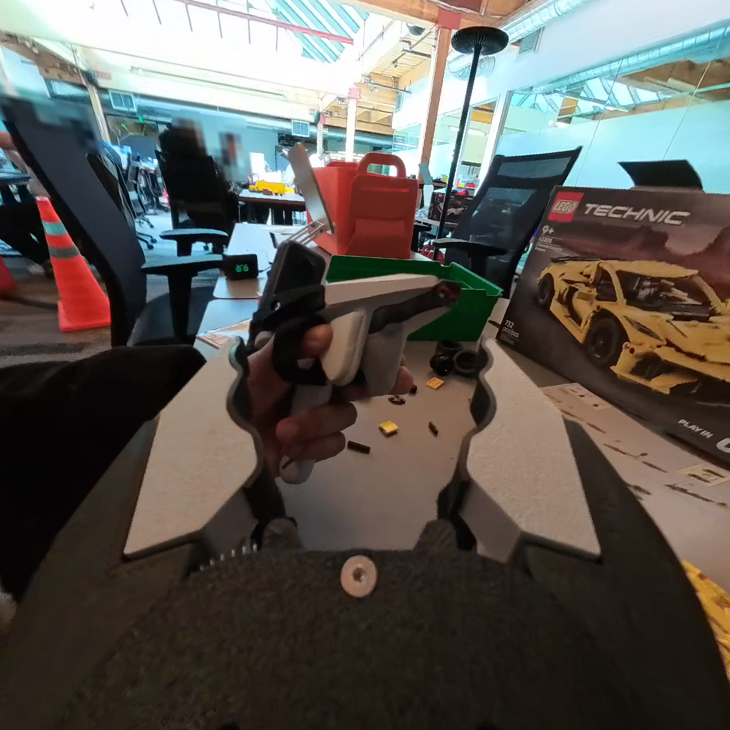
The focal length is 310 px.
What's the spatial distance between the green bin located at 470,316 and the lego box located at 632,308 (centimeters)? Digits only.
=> 21.8
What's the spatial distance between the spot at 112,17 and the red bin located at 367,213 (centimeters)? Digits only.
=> 622.9
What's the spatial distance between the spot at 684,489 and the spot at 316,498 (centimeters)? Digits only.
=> 35.1
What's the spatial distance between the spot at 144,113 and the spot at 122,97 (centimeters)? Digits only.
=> 32.6
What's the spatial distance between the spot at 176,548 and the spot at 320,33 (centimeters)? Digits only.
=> 673.7
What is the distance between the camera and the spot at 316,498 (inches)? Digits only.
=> 10.4
